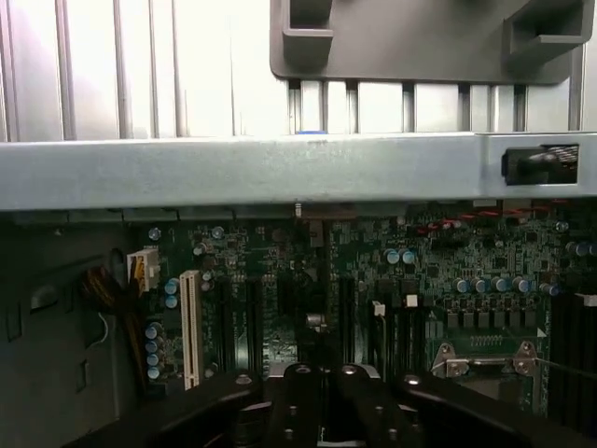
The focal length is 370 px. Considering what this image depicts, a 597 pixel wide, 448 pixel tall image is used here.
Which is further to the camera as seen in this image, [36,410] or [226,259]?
[226,259]

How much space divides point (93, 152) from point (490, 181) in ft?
0.332

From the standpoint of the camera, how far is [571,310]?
24.6cm

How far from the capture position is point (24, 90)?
25.3 cm

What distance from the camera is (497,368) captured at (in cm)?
25.0

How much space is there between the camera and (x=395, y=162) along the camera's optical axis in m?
0.093

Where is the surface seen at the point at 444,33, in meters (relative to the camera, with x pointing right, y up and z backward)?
(0.101, 0.134, -0.250)

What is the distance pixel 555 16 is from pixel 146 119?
0.852 feet

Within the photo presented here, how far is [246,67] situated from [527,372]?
0.286 metres

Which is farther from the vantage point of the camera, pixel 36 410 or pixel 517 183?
pixel 36 410

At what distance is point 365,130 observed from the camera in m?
0.256

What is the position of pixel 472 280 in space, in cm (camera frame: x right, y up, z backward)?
(11.9, -3.5, -24.8)

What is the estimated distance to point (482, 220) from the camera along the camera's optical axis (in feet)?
0.807

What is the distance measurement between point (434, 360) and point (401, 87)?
19.1cm

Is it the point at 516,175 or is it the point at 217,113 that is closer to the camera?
the point at 516,175

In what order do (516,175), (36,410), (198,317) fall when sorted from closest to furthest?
(516,175), (36,410), (198,317)

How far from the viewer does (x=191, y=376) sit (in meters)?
0.238

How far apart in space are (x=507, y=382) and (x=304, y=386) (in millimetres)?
219

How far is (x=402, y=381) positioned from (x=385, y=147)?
63 millimetres

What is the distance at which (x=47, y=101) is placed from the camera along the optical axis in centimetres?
25.4

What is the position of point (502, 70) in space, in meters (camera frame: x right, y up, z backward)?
(0.142, 0.110, -0.252)

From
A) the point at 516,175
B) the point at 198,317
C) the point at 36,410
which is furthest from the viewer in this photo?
the point at 198,317

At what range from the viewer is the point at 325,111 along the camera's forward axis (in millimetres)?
257
